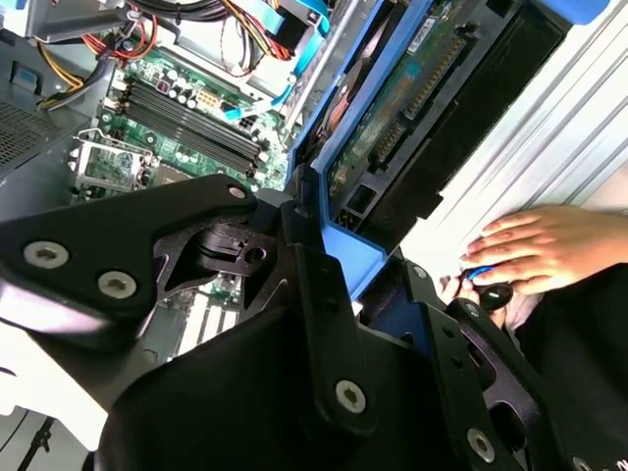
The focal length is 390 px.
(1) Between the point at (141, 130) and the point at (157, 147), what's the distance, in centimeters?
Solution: About 2.2 centimeters.
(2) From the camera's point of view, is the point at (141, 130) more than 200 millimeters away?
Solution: Yes.
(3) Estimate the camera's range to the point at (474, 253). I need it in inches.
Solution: About 18.5 inches.
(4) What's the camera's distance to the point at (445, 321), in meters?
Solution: About 0.102 meters.
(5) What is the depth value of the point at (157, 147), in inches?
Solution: About 15.2 inches.
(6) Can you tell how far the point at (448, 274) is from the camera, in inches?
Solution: About 19.9 inches.
